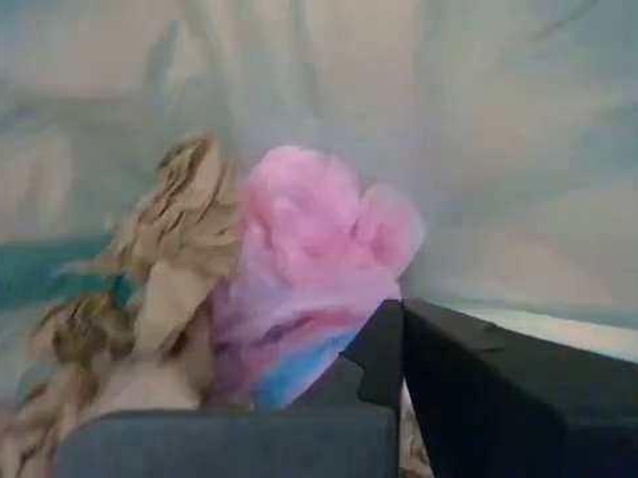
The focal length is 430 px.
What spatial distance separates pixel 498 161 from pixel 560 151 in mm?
41

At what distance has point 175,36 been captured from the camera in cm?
21.7

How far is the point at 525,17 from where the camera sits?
0.781ft

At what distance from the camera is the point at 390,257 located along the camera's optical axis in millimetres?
232

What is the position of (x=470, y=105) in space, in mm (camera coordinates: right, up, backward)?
(86, 75, -237)

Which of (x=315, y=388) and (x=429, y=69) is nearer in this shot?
(x=315, y=388)

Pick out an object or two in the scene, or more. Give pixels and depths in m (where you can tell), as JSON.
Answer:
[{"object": "pale blue scrap", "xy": [289, 378]}, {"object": "bag wall", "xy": [530, 157], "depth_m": 0.244}]

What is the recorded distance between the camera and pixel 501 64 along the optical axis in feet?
0.780

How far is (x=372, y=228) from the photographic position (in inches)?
9.09

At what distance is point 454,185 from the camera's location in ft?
0.782

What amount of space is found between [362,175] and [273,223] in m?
0.054

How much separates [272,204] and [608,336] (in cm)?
22.5

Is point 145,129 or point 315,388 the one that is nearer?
point 315,388

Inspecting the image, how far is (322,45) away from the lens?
0.740ft

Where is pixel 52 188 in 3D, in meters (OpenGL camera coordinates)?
(-0.126, 0.024, -0.216)

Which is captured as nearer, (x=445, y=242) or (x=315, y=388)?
(x=315, y=388)

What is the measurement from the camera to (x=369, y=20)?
8.96 inches

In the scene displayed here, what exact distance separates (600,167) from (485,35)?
107 millimetres
